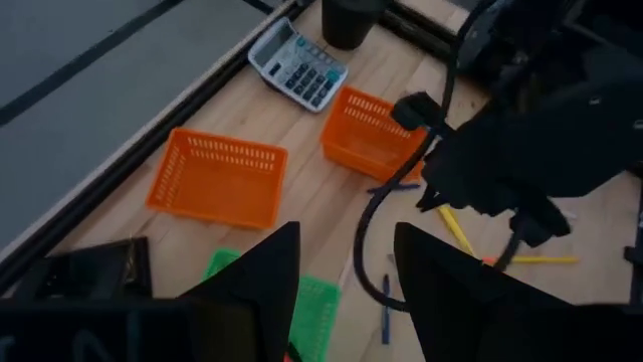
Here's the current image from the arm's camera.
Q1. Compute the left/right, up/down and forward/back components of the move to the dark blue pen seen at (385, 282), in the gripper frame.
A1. Right 0.073 m, down 0.222 m, forward 0.275 m

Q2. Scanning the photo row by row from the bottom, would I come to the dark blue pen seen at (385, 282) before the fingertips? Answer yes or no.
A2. Yes

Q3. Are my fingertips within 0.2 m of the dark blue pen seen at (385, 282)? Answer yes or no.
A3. No

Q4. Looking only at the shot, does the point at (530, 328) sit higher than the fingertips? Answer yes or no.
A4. No

